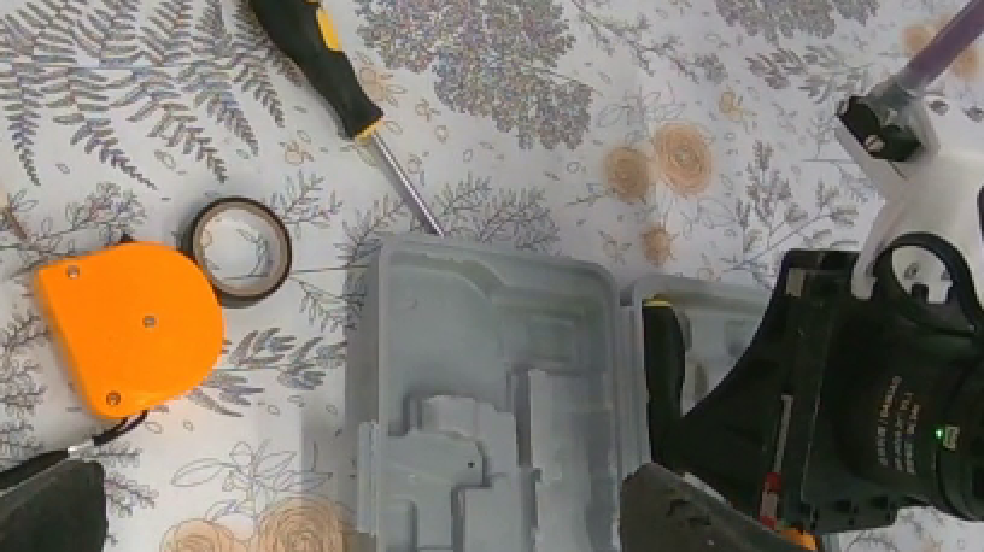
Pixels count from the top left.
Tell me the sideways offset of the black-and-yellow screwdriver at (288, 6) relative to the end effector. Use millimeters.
33 left

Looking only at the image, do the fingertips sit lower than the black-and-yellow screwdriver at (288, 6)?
yes

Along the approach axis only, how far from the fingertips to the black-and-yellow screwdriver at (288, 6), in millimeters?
272

